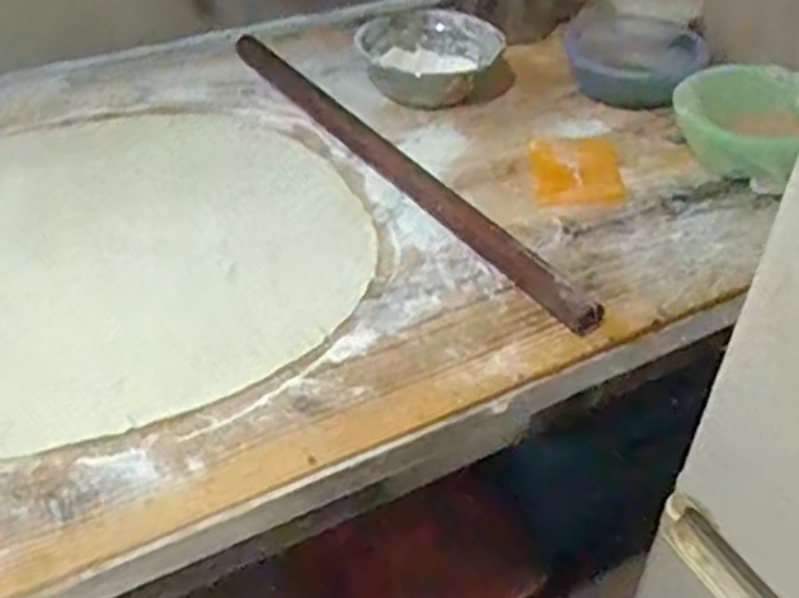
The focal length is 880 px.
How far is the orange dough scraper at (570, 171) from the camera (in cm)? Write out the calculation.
Endpoints: (529, 171), (619, 171)
True span ≈ 11.0 cm
Span in the image = 619 - 529 = 90 px
Depth = focal length × true span / span in the image = 880 × 11.0 / 90 = 107.6 cm
